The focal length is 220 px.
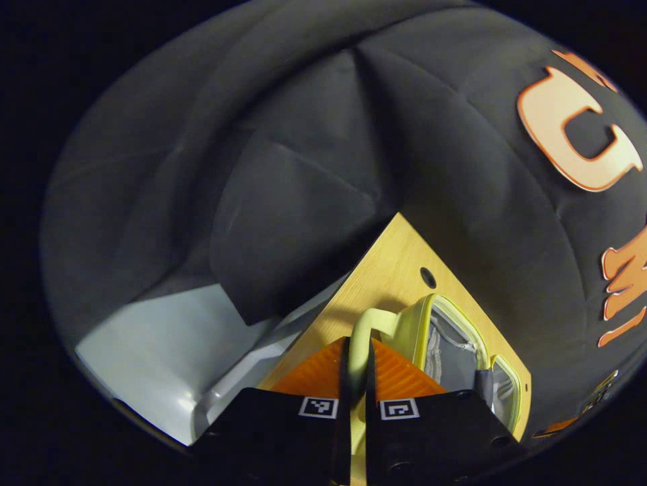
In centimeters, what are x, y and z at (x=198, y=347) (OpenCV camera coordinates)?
(-57.9, 50.3, 73.2)

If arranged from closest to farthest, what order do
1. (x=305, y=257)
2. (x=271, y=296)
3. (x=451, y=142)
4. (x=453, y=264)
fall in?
(x=451, y=142) < (x=453, y=264) < (x=305, y=257) < (x=271, y=296)

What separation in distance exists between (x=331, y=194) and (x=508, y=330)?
776 millimetres

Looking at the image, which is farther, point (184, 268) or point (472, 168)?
point (184, 268)

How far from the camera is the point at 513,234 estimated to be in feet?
1.15

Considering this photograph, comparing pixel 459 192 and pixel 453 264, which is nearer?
pixel 459 192

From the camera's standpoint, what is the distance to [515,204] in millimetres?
319

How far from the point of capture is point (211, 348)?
76.5 cm

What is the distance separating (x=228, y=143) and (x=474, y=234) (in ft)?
2.02

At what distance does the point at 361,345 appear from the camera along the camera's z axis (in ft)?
0.38

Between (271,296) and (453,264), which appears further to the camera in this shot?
(271,296)

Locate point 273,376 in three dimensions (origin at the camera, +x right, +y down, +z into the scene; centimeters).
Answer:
(-4.1, 10.7, 12.6)

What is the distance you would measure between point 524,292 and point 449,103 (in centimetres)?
58.3

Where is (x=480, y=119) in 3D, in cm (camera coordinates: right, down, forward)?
(29.2, -28.4, 27.2)

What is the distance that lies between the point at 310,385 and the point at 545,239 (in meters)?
0.56

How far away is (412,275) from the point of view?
0.39 metres

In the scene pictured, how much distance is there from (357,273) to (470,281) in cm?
42.5

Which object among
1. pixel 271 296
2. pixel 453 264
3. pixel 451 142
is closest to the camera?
pixel 451 142

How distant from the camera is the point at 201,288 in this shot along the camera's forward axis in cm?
91.0

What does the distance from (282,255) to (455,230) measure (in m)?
0.51

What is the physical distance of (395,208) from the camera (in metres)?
0.54

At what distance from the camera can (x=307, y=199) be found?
558 millimetres

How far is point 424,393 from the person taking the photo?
2.54 inches
